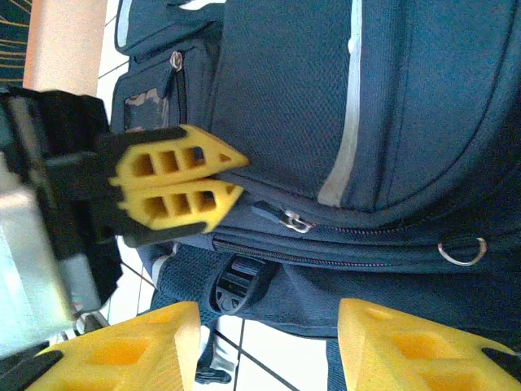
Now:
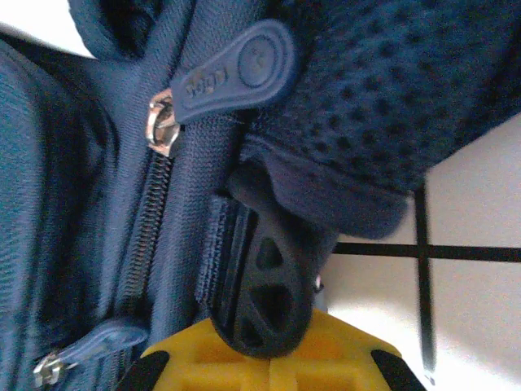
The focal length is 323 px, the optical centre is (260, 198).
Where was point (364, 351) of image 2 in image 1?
on the gripper
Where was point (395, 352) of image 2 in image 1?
on the gripper
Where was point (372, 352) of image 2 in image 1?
on the gripper
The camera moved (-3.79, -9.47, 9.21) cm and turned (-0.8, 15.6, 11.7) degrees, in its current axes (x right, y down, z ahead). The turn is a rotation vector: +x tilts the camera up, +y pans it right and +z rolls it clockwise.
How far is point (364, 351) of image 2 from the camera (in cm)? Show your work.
Same point in image 1: it moves with the camera, so can't triangulate
Estimated depth ≈ 6.2 cm
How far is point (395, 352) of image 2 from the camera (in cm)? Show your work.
Same point in image 1: it moves with the camera, so can't triangulate
Estimated depth ≈ 6.2 cm
